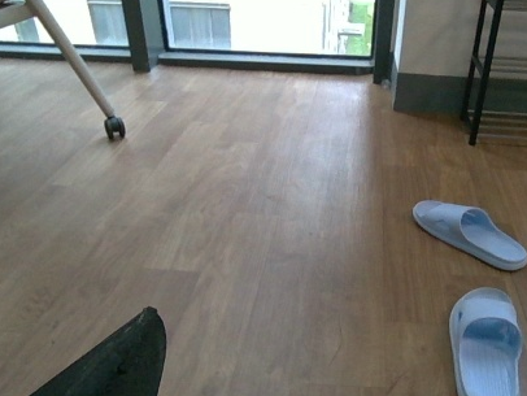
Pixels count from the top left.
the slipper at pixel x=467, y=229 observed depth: 38 in
